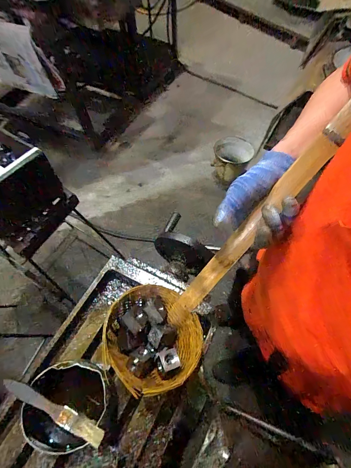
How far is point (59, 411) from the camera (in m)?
0.32
